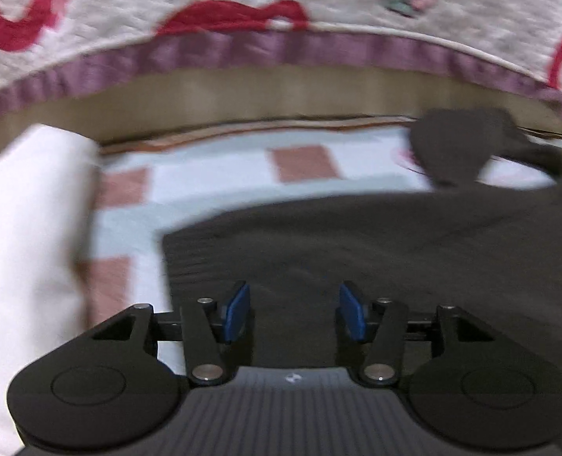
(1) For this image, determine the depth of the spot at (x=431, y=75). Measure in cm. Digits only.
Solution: 34.1
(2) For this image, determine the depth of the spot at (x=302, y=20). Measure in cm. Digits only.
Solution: 27.9
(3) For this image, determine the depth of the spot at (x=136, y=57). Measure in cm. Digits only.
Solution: 26.5
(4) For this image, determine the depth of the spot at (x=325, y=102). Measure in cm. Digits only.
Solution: 37.2
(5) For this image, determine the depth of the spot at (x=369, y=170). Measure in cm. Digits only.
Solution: 33.3
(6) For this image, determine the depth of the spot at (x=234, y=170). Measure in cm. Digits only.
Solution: 32.7
